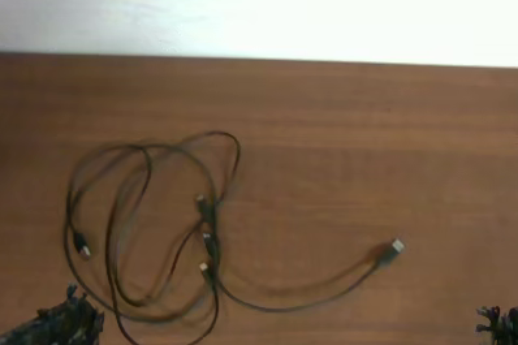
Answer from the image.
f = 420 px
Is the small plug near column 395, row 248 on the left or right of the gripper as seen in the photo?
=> Right.
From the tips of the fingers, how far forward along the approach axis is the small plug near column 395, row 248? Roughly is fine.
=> 34 cm.
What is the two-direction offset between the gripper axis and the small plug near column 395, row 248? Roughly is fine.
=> Right: 10 cm; down: 22 cm.
